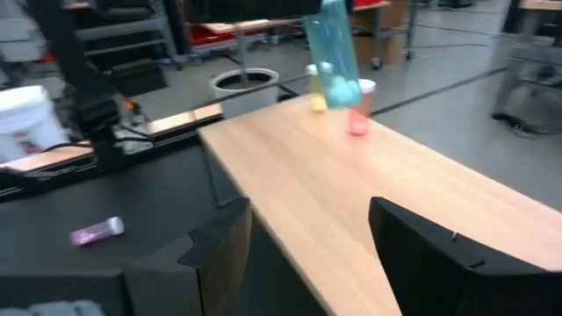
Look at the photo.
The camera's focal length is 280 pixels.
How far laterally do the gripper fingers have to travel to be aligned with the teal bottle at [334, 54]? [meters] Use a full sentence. I need to move sideways to line up with the teal bottle at [334, 54], and the move is 0.018 m right.
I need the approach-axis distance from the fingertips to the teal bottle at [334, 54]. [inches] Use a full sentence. Ignoring sideways offset, the teal bottle at [334, 54] is ahead of the fingertips along the tool axis by 2.7 in.
